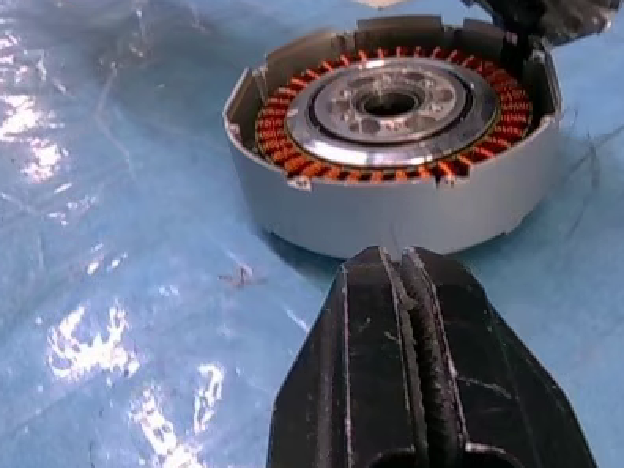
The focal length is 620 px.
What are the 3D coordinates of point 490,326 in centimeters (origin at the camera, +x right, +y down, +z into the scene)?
(2.1, 1.1, 7.4)

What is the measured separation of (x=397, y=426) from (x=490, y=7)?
0.156 metres

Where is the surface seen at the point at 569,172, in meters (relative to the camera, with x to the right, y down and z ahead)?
(0.078, -0.018, 0.185)

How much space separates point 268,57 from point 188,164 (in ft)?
0.153

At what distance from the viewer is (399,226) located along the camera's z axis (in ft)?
0.486

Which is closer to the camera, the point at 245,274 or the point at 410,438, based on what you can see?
the point at 410,438

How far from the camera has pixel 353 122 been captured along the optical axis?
0.555 ft

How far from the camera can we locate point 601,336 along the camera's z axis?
14.0cm

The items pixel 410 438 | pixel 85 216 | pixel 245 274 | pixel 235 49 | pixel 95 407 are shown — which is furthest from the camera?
pixel 235 49

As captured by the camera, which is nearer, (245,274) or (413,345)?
(413,345)

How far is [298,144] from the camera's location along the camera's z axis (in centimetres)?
16.7

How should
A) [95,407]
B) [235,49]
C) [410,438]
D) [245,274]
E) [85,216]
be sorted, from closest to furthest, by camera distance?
[410,438] → [95,407] → [245,274] → [85,216] → [235,49]

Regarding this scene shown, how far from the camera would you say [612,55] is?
0.756ft

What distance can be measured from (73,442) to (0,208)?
103 mm

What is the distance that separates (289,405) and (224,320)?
9.1 centimetres

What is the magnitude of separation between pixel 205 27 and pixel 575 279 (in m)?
0.221

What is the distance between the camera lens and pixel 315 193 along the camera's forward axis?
5.81 inches

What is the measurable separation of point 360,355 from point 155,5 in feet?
1.031

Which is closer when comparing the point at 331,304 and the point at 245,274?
the point at 331,304

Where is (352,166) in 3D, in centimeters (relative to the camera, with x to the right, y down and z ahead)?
(1.0, -1.7, 15.8)

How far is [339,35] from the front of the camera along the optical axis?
0.655ft

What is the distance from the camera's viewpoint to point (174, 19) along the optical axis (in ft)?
1.041

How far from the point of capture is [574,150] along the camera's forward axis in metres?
0.192
